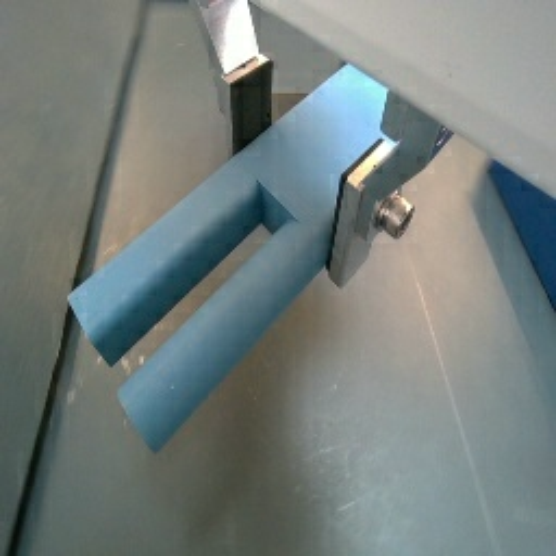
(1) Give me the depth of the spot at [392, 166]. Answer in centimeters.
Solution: Its depth is about 10.9 centimeters.
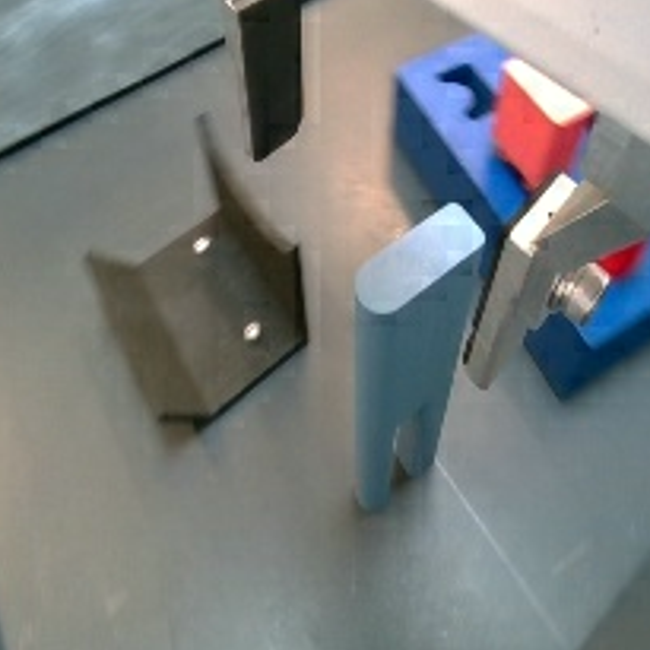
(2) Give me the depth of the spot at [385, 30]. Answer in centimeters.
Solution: Its depth is about 51.7 centimeters.
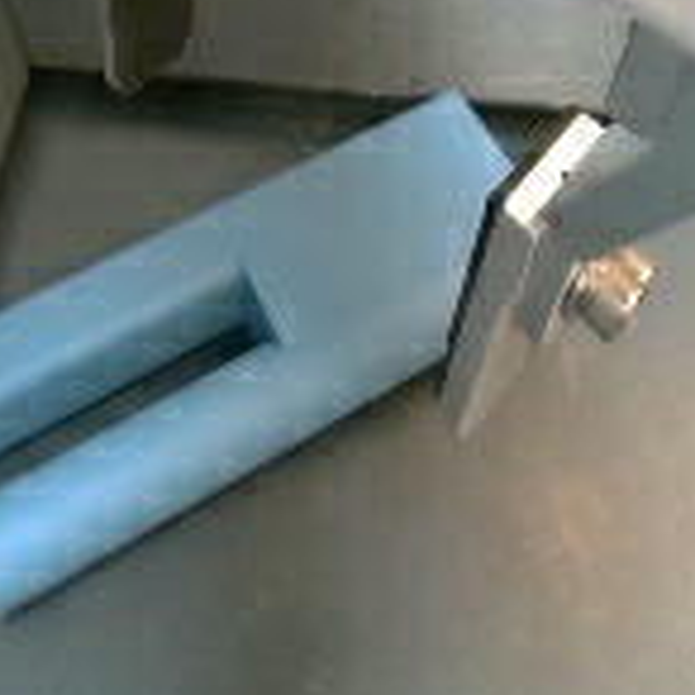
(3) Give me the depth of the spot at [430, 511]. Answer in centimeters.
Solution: Its depth is about 18.0 centimeters.
